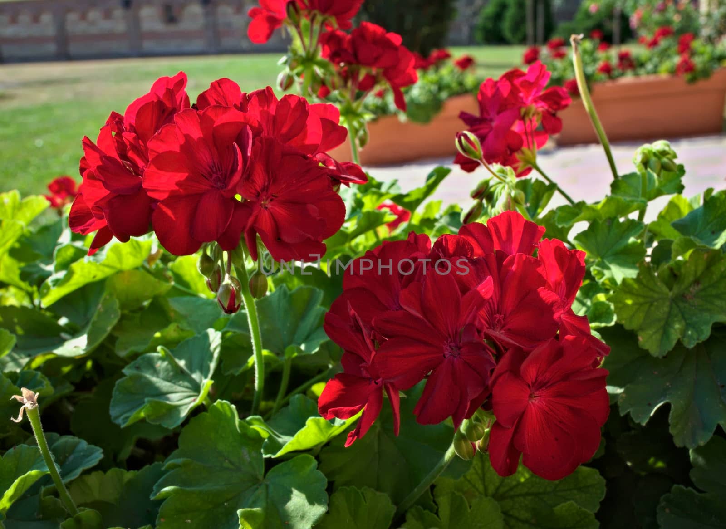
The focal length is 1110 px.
Which of the dark red bloom at (437, 347) and the flower stalk at (589, 101) is at the greater distance from the camera? Answer: The flower stalk.
Find the distance between the red flower cluster at (215, 171) and the hairy flower stem at (256, 336). Answer: 3.3 in.
What width must the gripper clear to close on the dark red bloom at (437, 347)? Answer: 1.9 in.
real length of the red flower cluster at (215, 171)? Answer: 3.9 in.
Give the depth of the hairy flower stem at (256, 336) relative to the camera. Answer: 17.5 in.
